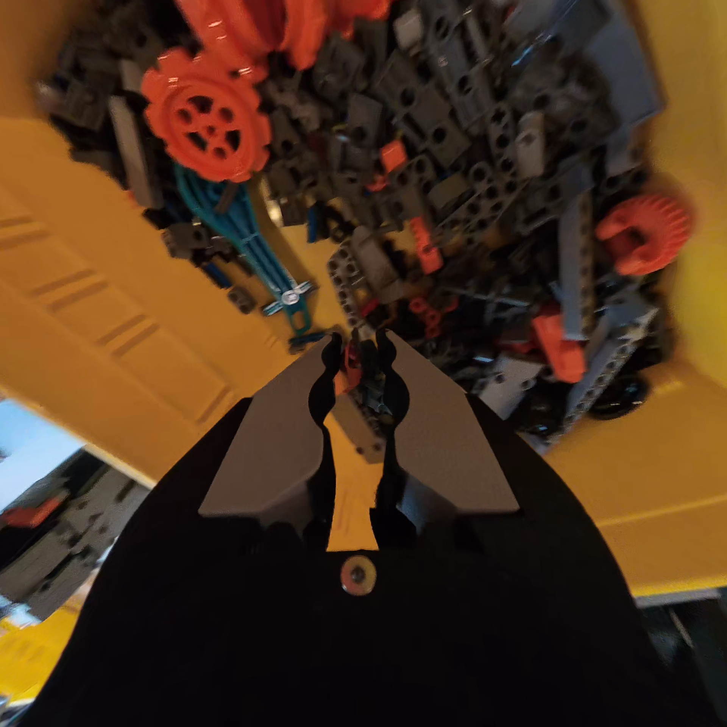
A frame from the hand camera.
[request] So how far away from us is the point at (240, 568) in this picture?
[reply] 5.1 cm
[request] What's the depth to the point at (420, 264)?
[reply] 15.2 cm
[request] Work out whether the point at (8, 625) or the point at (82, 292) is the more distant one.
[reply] the point at (8, 625)
